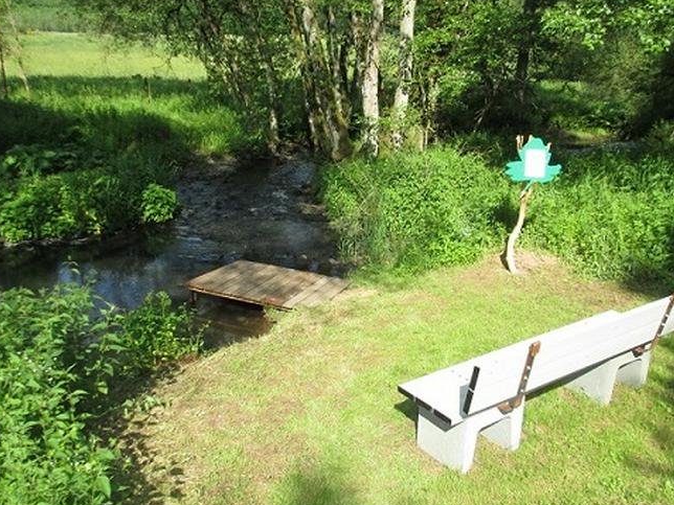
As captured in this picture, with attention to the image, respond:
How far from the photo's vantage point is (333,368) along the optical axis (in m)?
4.96

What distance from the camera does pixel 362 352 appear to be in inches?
206

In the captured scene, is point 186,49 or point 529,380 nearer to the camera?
point 529,380

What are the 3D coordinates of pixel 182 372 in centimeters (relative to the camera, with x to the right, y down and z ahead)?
(-158, 123, 519)

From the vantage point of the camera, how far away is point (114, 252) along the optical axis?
9.95m

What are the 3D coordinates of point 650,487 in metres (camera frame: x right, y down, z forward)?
(2.13, 1.60, 3.41)

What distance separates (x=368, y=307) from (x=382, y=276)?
3.59 feet

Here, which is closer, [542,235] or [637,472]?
[637,472]

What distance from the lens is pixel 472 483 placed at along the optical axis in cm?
348

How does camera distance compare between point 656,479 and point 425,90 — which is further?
point 425,90

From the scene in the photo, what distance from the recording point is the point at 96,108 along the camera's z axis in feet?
52.3

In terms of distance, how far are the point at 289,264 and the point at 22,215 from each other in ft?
18.0

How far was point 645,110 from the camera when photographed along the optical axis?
55.8 feet

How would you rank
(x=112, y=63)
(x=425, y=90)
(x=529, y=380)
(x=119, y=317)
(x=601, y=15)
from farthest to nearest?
(x=112, y=63)
(x=425, y=90)
(x=601, y=15)
(x=119, y=317)
(x=529, y=380)

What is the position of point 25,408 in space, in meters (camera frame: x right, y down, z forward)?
(-1.68, 0.84, 2.74)

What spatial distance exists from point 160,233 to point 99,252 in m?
1.32

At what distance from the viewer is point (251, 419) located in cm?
422

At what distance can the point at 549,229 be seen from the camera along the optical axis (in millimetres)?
7608

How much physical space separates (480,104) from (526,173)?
11.4 metres

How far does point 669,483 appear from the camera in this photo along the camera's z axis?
3429 mm

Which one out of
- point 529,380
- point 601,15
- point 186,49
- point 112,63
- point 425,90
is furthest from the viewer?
point 112,63

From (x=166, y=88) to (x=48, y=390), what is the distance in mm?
21753

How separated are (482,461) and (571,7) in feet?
24.0
